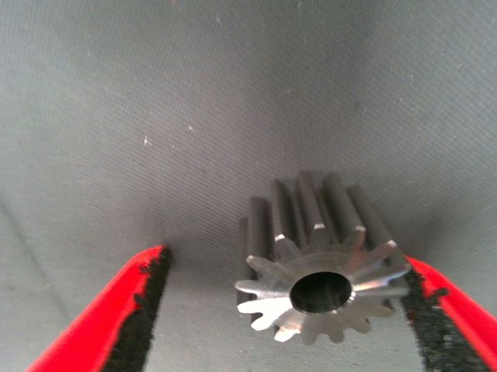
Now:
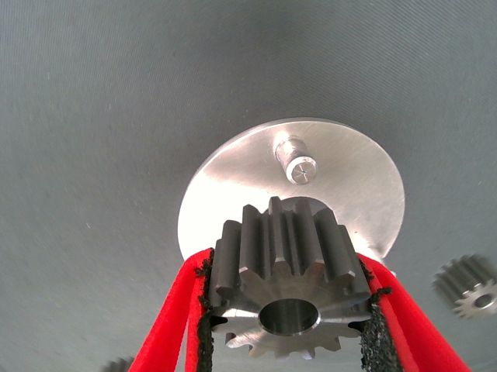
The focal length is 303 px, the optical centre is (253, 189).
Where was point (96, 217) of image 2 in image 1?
[408, 174]
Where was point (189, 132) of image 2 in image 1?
out of view
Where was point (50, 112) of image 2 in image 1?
out of view
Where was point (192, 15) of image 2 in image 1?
out of view
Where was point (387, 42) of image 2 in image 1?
out of view
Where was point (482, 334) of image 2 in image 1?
out of view
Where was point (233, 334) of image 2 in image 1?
on the gripper
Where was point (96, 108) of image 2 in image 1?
out of view
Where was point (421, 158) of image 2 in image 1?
out of view
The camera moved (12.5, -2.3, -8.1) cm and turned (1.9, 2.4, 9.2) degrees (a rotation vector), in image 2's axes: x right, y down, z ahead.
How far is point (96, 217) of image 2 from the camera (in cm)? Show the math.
In image 1: (408, 174)
Lens distortion: small
Corrected for the turn = (408, 174) rotated by (-1.9, -2.4, -9.2) degrees = (389, 161)
Disparity in x = 389 - 96 = 293 px
Pixels from centre = 389 - 253 = 136 px
Depth = (focal length * move right - pixels from centre * move ahead) / disparity = (303 * 12.5 - 136 * (-8.1)) / 293 = (3787.5 - (-1101.6)) / 293 = 4889.1 / 293 = 16.7 cm
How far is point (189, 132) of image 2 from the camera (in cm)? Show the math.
In image 1: out of view, so can't triangulate
Estimated depth ≈ 14.7 cm
